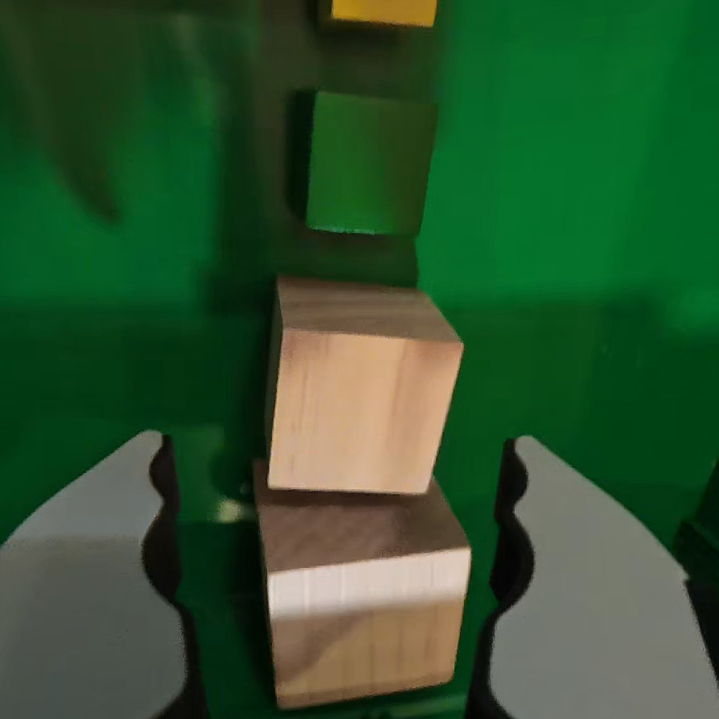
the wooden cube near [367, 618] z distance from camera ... 154 mm.
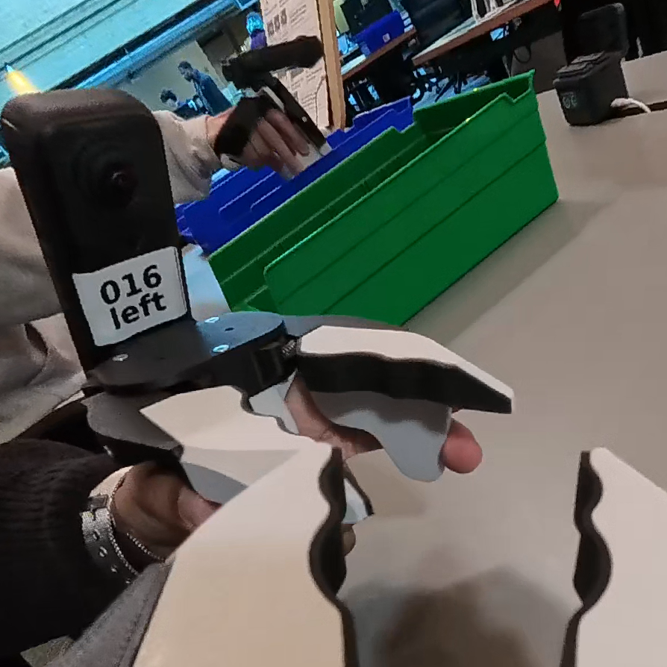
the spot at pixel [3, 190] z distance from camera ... 799 mm.
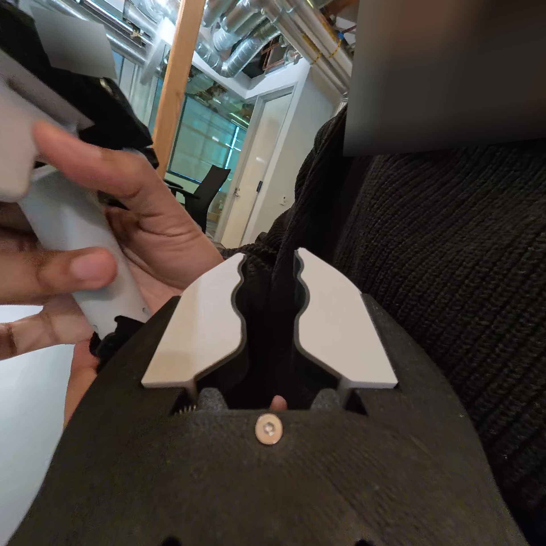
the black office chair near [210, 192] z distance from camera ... 1971 mm.
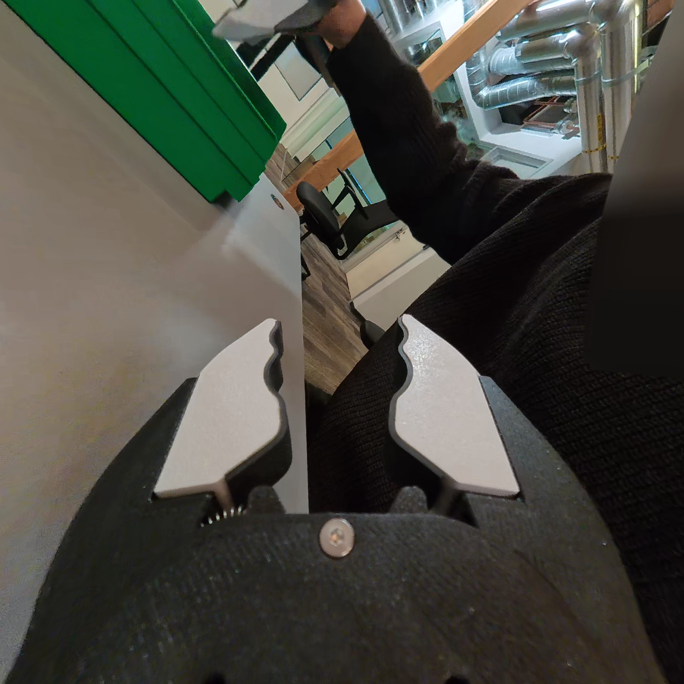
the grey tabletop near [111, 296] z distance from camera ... 160 mm.
